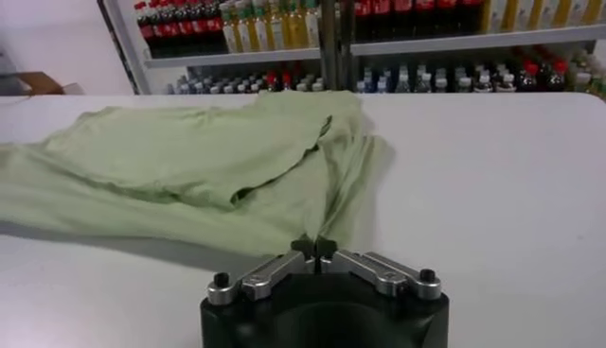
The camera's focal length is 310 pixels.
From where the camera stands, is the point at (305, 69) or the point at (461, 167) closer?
The point at (461, 167).
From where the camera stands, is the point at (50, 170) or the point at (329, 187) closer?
The point at (329, 187).
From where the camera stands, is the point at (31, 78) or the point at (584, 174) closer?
The point at (584, 174).
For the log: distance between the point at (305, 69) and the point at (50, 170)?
Approx. 120.1 cm.
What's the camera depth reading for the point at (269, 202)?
Approx. 31.0 cm.
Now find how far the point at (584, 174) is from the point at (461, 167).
Approx. 10.6 cm.
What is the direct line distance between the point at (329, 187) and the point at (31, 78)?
Approx. 328.4 cm.
